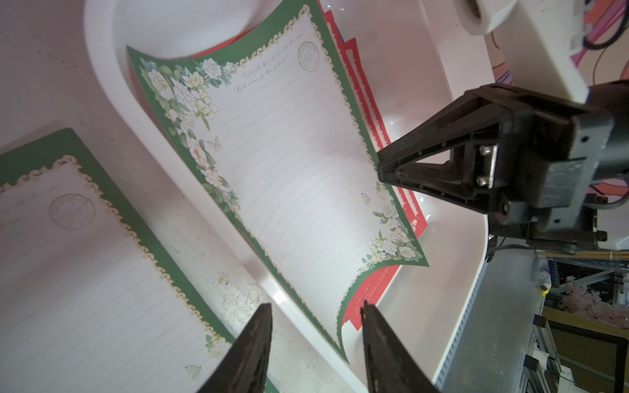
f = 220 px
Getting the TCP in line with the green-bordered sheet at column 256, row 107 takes 50 millimeters left and 65 millimeters up.
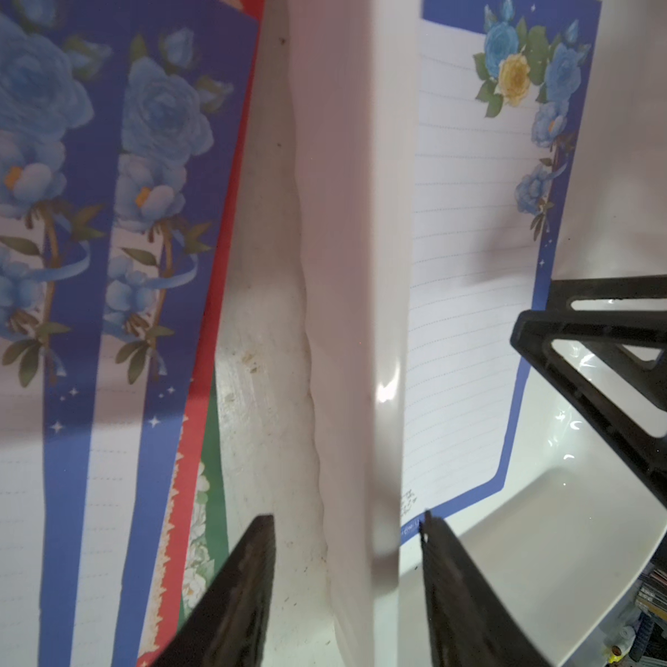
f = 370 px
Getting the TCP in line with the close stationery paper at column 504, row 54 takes 63 millimeters right and 112 millimeters up.
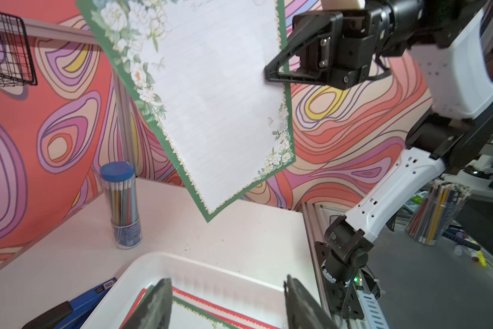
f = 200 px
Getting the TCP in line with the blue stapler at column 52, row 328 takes 280 millimeters left and 262 millimeters down.
